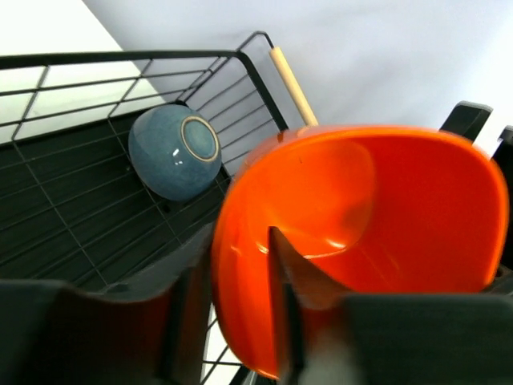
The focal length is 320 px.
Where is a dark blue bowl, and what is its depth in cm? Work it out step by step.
Location: (172, 148)
Endpoints: (148, 111), (201, 191)
Size in pixels = sqrt((201 - 148)**2 + (191 - 111)**2) = 96 px
True size ~ 13.1 cm
Depth = focal length * true size / size in pixels = 320 * 13.1 / 96 = 43.7 cm
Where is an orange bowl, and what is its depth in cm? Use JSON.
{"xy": [361, 224], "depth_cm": 18.1}
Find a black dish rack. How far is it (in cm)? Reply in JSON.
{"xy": [48, 208], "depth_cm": 34.1}
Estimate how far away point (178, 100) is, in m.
0.545
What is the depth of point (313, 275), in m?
0.086
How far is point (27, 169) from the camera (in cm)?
34.0
